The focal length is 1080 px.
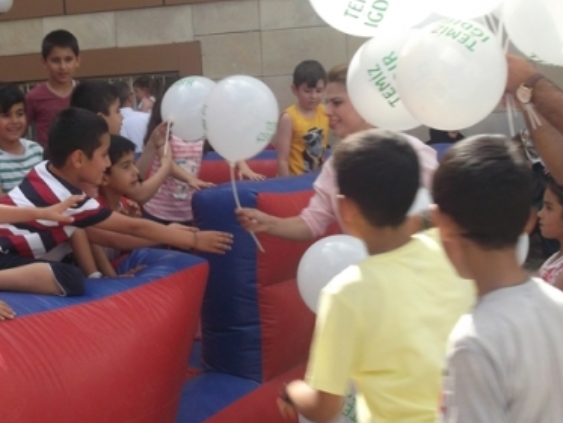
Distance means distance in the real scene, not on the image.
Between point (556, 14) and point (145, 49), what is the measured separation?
7.59 m

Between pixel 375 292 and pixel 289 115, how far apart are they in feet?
15.0

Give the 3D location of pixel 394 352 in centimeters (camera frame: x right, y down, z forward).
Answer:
(24, 31, 237)

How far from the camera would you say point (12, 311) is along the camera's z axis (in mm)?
3206

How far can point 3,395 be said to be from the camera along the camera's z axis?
299 centimetres

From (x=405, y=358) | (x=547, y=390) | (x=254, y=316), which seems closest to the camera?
(x=547, y=390)

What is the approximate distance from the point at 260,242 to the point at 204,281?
674 mm

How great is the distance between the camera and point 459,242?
2.06 metres

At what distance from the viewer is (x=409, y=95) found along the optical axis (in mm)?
3009

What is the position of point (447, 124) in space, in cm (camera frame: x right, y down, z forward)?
(46, -24, 302)

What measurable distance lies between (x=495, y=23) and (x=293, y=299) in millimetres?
1860

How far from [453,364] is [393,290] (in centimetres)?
48

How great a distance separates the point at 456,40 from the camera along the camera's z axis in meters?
2.93

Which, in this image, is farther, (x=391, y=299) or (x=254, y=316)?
(x=254, y=316)

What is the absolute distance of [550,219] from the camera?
387 cm

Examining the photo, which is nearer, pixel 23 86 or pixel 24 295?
pixel 24 295

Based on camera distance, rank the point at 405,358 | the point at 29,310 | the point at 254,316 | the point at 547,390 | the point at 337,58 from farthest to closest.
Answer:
the point at 337,58, the point at 254,316, the point at 29,310, the point at 405,358, the point at 547,390

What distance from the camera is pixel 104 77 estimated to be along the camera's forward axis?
10.6 m

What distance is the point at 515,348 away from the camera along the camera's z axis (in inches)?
75.6

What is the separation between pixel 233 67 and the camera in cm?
1002

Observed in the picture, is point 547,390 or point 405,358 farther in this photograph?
point 405,358

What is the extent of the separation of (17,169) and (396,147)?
324 cm

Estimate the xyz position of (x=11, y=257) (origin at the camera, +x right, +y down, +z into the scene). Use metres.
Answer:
(-0.98, 0.17, 3.90)
